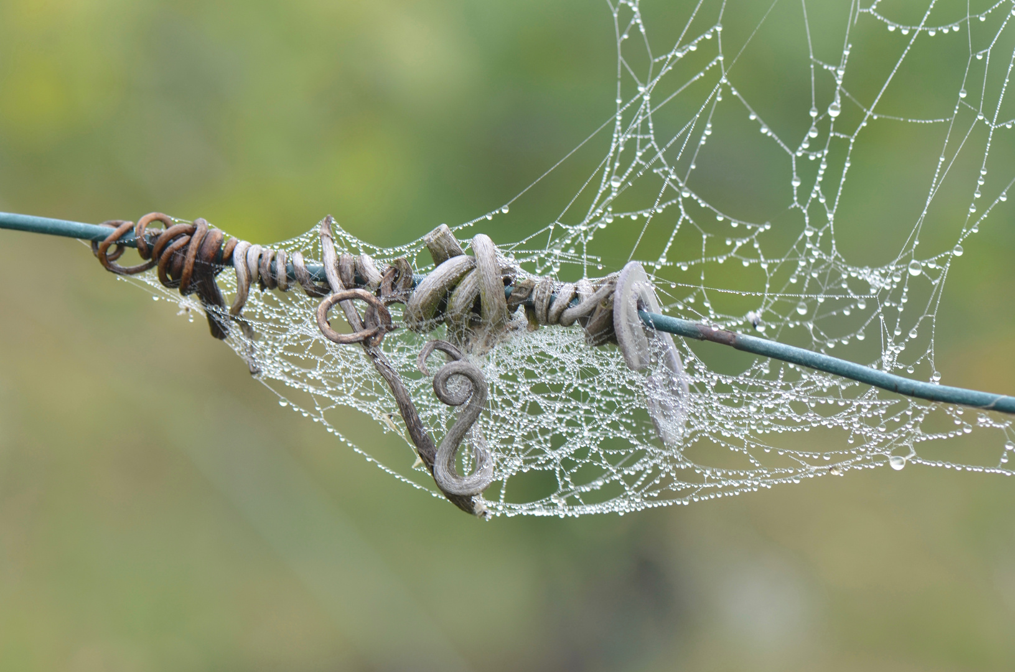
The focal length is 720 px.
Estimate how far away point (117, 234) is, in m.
0.105
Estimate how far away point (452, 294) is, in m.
0.095
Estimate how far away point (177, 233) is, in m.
0.106
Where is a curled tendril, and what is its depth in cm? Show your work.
Location: (462, 421)
Endpoints: (450, 344), (468, 494)
Size in the image = √((468 - 450)² + (494 - 344)²) = 151 px
True size ≈ 1.9 cm
Depth = focal length · true size / size in the image = 720 · 1.9 / 151 = 9.1 cm
